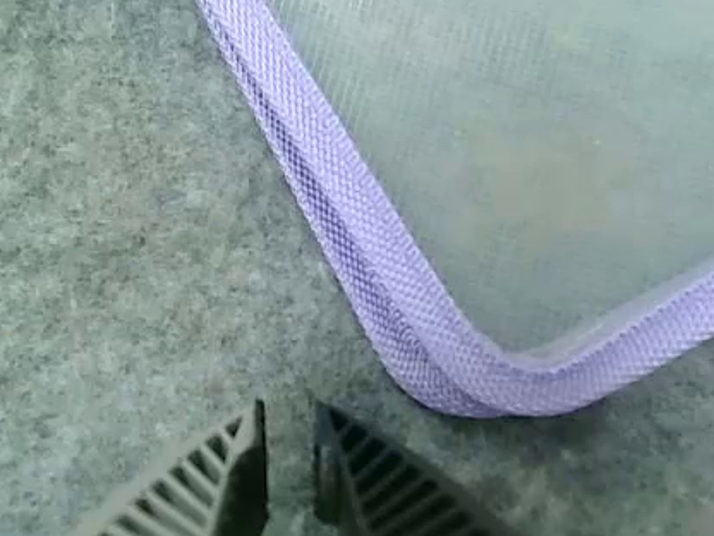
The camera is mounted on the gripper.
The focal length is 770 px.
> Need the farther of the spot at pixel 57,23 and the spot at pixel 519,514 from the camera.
spot at pixel 57,23
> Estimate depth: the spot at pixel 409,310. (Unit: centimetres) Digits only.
14.9
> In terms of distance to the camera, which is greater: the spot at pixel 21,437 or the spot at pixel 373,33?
spot at pixel 373,33
